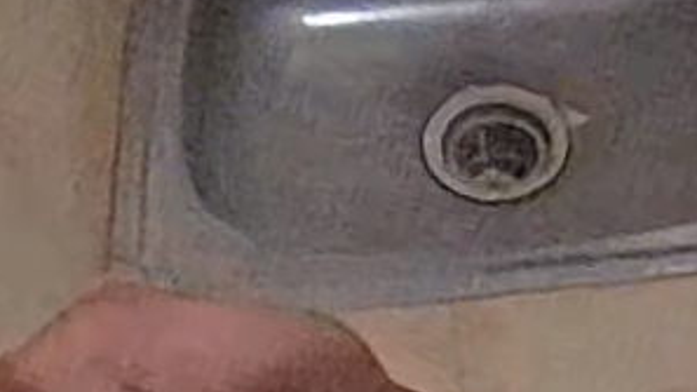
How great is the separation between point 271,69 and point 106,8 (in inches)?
5.44

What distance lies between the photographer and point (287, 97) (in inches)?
38.53

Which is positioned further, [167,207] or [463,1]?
[463,1]

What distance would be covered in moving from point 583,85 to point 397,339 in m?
0.325

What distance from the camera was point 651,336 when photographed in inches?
28.66

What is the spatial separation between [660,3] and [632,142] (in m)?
0.106

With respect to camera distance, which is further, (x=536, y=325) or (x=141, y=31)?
(x=141, y=31)

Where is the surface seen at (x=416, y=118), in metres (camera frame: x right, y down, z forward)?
(0.051, -0.059, 0.990)

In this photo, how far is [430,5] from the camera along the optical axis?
100.3 cm

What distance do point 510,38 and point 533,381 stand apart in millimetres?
352

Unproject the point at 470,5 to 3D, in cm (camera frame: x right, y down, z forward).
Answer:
(9.3, -14.6, 99.8)

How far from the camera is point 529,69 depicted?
98.9 cm

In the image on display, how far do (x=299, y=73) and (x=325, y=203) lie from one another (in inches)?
4.19

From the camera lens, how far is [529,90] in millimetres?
987

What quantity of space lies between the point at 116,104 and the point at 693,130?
410 millimetres

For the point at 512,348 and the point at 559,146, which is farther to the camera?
the point at 559,146

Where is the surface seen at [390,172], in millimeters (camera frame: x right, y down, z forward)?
(31, -17, 972)

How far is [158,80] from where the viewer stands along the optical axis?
0.925 m

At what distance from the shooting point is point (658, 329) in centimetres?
73.0

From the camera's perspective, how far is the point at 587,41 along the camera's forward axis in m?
0.981

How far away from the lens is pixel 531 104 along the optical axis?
98.5 centimetres
